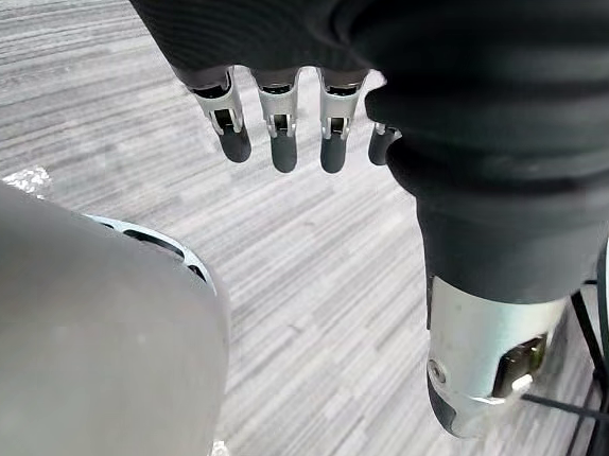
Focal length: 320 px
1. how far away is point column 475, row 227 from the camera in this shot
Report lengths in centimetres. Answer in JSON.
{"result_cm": 6.1}
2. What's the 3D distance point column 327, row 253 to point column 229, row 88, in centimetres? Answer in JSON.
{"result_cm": 59.8}
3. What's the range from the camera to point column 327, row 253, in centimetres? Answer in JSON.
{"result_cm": 71.7}
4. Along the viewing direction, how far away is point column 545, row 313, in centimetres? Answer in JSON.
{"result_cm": 6.7}
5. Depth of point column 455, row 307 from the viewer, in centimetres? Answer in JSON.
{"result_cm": 7.4}
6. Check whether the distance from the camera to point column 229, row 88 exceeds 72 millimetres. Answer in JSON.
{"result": true}
